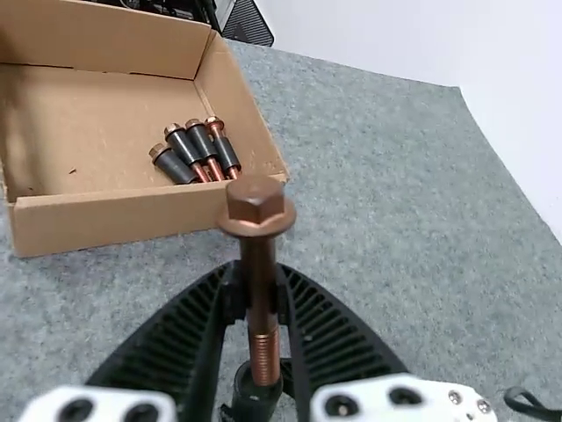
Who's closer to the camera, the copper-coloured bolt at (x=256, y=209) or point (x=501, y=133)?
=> the copper-coloured bolt at (x=256, y=209)
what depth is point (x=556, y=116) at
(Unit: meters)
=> about 0.59 meters
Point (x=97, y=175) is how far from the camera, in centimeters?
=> about 34 centimeters
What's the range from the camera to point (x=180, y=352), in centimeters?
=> about 9 centimeters
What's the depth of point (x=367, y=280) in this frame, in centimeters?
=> about 38 centimeters
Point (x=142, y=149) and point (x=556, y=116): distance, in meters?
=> about 0.59 meters
